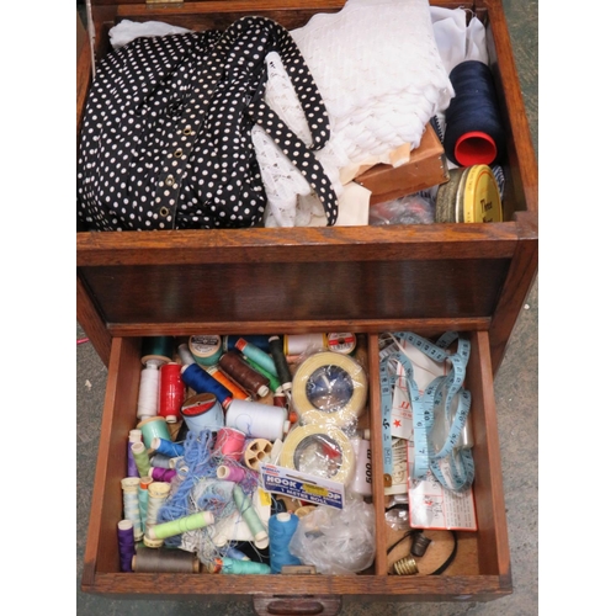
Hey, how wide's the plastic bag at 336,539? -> 6.7cm, roughly.
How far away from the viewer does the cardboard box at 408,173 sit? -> Somewhere near 87.0cm.
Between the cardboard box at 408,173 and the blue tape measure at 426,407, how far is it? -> Around 19.0cm, point to point.
